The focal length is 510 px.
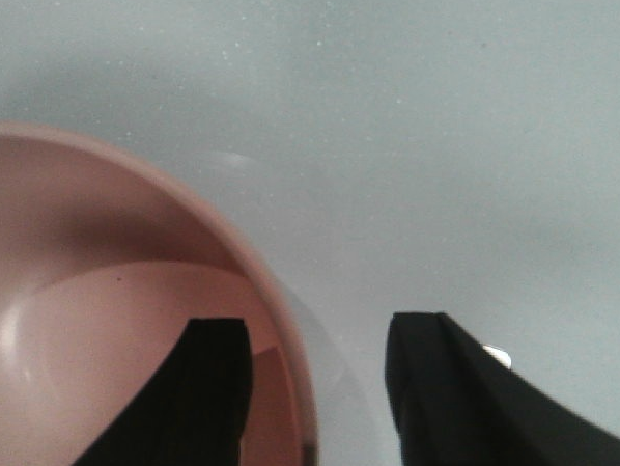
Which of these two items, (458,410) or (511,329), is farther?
(511,329)

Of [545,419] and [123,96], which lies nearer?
[545,419]

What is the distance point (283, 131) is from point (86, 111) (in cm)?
6.6

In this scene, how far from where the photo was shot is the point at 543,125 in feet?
0.484

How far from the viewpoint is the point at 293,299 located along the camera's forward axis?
16.2 centimetres

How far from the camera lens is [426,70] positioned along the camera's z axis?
15.0cm

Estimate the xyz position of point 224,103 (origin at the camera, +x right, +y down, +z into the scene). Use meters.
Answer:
(-0.027, -0.041, 0.159)

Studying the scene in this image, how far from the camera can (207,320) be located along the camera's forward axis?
10.5cm

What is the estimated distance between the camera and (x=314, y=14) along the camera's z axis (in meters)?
0.153

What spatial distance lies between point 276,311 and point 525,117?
0.092 m

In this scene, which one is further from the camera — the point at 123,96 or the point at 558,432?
the point at 123,96

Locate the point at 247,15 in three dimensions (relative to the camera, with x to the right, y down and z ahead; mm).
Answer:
(-19, -67, 156)

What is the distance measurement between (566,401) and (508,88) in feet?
0.306

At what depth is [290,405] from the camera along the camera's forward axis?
5.95 inches

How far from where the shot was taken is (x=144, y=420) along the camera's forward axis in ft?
0.246

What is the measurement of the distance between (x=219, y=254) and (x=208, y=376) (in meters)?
0.068

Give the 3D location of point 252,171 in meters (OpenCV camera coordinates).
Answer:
(-0.018, -0.019, 0.160)

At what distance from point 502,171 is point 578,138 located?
0.022 meters

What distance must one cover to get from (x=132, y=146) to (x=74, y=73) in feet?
0.101

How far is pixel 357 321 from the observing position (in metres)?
0.160

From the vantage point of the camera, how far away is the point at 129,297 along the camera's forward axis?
158 millimetres
